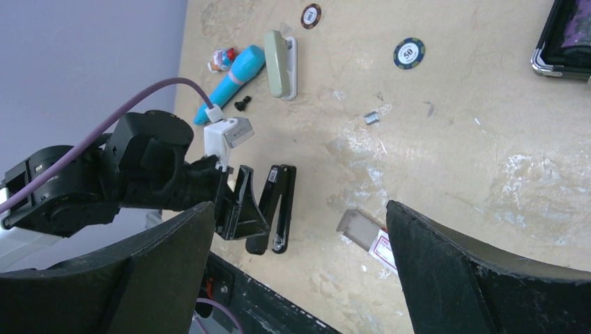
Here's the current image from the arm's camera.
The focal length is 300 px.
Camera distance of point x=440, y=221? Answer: Approx. 0.361 m.
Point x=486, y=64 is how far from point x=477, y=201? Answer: Approx. 0.153 m.
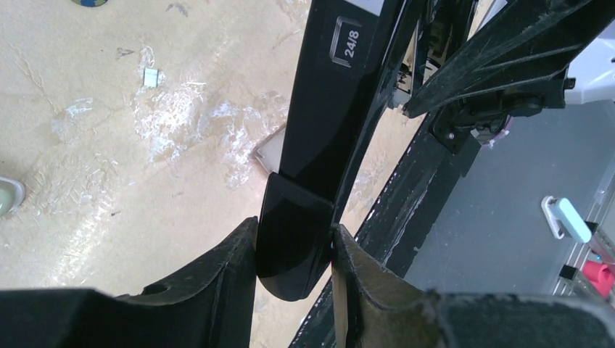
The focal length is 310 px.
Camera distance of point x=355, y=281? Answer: Approx. 0.080 m.
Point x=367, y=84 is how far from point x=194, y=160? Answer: Approx. 0.283 m.
